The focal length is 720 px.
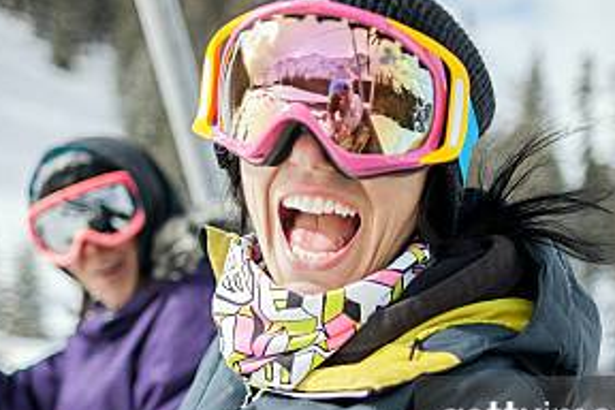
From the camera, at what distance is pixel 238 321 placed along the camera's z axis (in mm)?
1377

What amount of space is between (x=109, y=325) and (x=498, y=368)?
4.94 ft

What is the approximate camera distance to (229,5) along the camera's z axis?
35111mm

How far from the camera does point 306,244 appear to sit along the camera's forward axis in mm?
1310

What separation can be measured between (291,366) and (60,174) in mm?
1488

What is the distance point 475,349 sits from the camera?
1.10 m

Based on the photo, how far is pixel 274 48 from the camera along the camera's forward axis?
4.79ft

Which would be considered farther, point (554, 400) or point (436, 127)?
point (436, 127)

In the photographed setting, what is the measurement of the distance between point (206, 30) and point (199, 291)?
30.9 m

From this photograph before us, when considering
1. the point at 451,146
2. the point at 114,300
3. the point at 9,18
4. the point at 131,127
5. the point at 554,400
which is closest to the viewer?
the point at 554,400

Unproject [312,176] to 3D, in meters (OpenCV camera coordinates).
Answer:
(0.01, -0.05, 1.32)

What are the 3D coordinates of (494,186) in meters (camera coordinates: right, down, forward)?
(0.38, -0.03, 1.48)

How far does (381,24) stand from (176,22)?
6.81ft

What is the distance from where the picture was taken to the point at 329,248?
130 cm

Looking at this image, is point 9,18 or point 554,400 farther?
point 9,18

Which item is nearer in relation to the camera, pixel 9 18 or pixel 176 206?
pixel 176 206

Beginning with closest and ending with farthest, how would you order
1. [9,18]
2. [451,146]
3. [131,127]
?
[451,146], [131,127], [9,18]

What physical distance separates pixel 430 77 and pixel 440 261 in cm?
35

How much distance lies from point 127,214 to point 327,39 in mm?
1215

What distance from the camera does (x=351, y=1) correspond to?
1.44 m

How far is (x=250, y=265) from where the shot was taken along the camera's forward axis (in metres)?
1.43

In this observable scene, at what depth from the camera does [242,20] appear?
4.98ft

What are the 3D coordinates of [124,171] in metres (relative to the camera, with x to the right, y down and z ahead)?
(-0.61, -0.11, 2.43)
